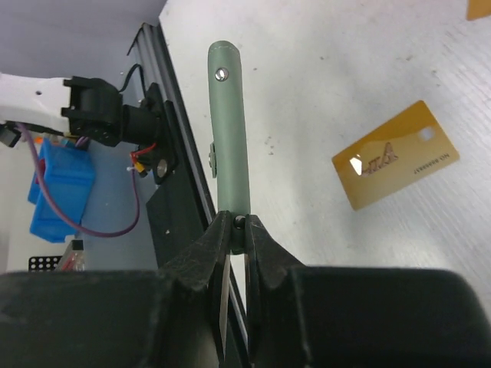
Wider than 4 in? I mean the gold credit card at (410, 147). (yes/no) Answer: No.
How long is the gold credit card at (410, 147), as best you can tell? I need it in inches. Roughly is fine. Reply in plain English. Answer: The object referred to as the gold credit card at (410, 147) is roughly 3 in long.
